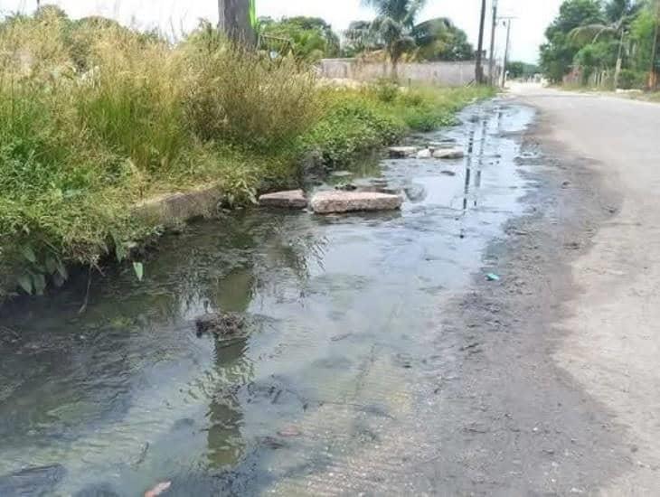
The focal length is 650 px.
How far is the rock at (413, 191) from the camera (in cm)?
732.2
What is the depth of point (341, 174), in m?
8.54
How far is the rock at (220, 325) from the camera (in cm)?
345.7
